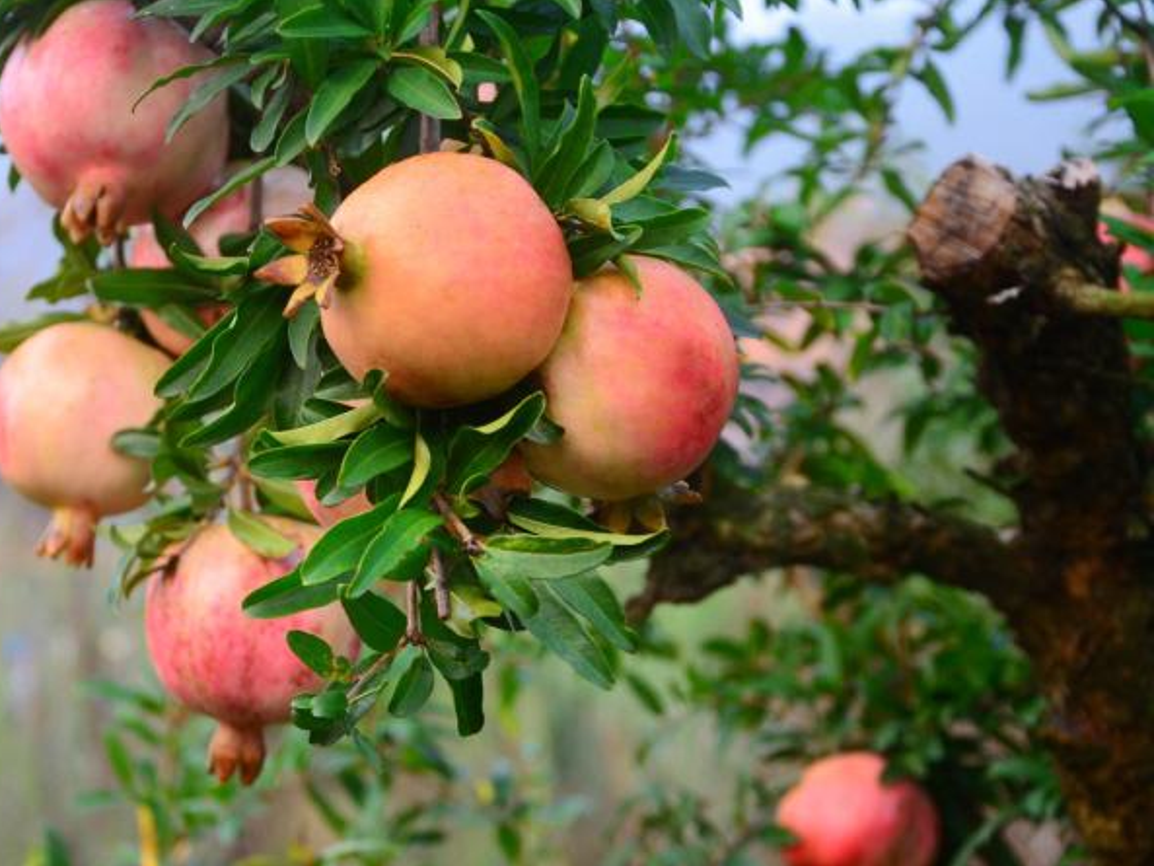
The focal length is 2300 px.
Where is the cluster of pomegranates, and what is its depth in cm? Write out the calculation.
Position in the image: (382, 308)
Edge pixels: (32, 337), (721, 425)
Apparent size = sqrt((721 - 32)^2 + (425 - 337)^2) = 695 px
True size ≈ 25.1 cm
Depth = focal length * true size / apparent size = 2300 * 25.1 / 695 = 83.1 cm
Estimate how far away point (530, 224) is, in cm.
79.9
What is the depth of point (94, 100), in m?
0.95
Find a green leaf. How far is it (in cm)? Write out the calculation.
Position in the image: (573, 526)
Edge pixels: (510, 510), (658, 543)
Apparent size = sqrt((658 - 510)^2 + (543 - 510)^2) = 152 px
True size ≈ 5.5 cm
Depth = focal length * true size / apparent size = 2300 * 5.5 / 152 = 83.2 cm
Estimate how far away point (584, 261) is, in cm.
83.0
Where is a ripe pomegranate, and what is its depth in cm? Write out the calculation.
Position in the image: (434, 277)
Edge pixels: (263, 269), (567, 296)
Apparent size = sqrt((567 - 263)^2 + (296 - 269)^2) = 305 px
True size ≈ 10.5 cm
Depth = focal length * true size / apparent size = 2300 * 10.5 / 305 = 79.2 cm
